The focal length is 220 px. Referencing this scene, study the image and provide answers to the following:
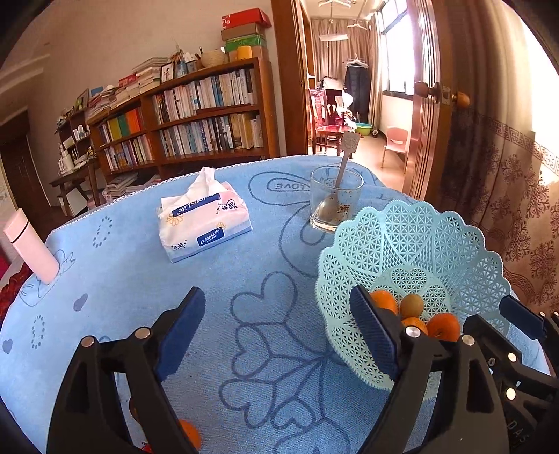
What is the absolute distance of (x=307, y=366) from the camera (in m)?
0.162

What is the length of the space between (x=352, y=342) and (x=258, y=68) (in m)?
1.101

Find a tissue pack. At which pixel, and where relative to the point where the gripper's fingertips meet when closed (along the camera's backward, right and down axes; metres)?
(203, 220), offset (-0.138, -0.096, -0.048)

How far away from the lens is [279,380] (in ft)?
0.508

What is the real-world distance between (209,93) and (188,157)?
43.7 cm

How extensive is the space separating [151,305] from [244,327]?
12.1 centimetres

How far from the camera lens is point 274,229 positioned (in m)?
0.307

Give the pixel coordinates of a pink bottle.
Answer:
(30, 244)

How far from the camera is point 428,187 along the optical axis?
0.549 metres

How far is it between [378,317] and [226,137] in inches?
50.41

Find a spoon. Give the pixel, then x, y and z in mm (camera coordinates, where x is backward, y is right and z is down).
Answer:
(334,203), at (-264, 72, -34)

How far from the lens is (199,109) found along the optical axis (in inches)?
42.47

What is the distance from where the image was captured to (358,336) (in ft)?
0.561

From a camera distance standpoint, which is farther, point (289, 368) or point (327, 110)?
point (327, 110)

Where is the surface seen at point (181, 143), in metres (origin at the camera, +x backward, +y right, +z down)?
(-1.244, -0.635, -0.577)

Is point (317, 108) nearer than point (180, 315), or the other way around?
point (180, 315)

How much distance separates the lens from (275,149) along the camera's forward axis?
120.5 centimetres

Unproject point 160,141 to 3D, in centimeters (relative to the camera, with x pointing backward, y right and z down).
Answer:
(-126.3, -82.5, -62.3)

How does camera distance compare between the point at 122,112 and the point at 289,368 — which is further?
the point at 122,112

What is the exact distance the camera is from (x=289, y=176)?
0.406 meters
